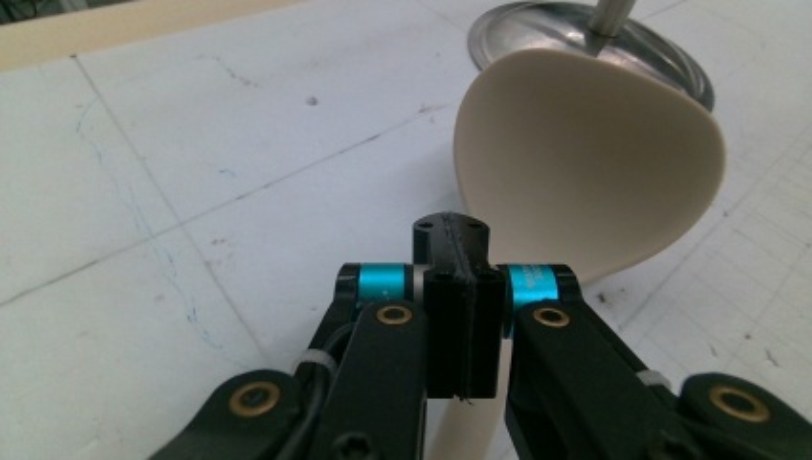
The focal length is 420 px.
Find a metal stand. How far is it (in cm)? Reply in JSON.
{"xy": [592, 31], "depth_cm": 24.2}
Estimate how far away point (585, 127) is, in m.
0.144
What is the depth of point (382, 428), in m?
0.049
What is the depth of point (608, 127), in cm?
14.2
